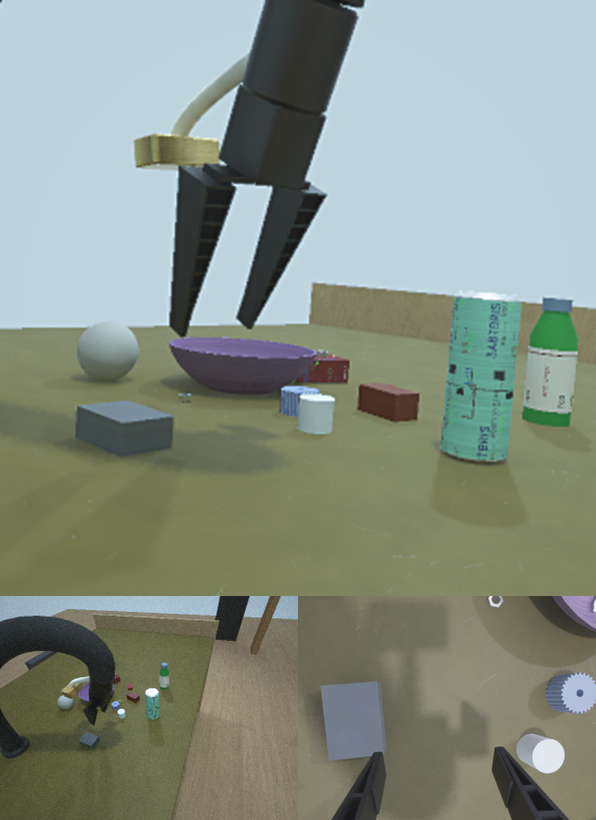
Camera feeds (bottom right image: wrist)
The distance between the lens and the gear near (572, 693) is two hundred thirteen millimetres.
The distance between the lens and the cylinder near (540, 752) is two hundred four millimetres.
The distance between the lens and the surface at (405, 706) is two hundred eight millimetres.
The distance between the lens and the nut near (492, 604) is two hundred twelve millimetres.
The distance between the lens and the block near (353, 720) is one hundred seventy-seven millimetres.
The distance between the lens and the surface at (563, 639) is two hundred thirty-four millimetres.
